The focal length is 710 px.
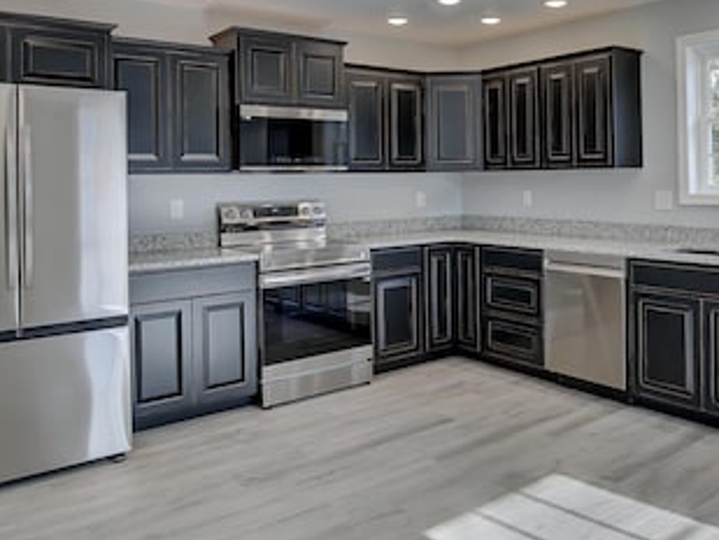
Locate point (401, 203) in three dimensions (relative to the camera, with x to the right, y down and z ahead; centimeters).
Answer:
(37, -57, 599)

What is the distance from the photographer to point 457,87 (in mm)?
5566

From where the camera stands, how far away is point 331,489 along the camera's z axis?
3.42 meters

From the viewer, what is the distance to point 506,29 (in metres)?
5.44

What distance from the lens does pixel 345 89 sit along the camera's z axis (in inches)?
203

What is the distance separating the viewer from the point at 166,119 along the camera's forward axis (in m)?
4.54

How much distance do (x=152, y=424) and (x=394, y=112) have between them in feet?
9.07

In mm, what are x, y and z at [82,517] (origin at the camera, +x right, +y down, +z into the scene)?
(-1141, 1025, 3363)

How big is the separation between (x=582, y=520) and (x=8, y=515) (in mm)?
2461

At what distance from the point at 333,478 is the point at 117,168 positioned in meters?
1.91

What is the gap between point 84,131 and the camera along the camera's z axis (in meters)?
3.75

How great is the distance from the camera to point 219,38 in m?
4.79

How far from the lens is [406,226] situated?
19.7 feet

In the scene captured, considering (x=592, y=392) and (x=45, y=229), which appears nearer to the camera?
(x=45, y=229)

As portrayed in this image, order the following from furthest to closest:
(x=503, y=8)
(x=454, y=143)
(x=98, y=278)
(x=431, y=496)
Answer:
1. (x=454, y=143)
2. (x=503, y=8)
3. (x=98, y=278)
4. (x=431, y=496)

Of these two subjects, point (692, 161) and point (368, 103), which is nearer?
point (692, 161)

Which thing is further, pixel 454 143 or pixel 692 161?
pixel 454 143

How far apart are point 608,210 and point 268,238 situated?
2.46 meters

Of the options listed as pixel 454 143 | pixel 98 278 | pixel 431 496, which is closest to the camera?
pixel 431 496

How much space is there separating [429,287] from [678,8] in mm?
2663

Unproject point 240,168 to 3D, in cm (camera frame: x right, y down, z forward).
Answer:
(-76, -69, 482)

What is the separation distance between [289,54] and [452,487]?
2.99m

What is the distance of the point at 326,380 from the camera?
487 cm
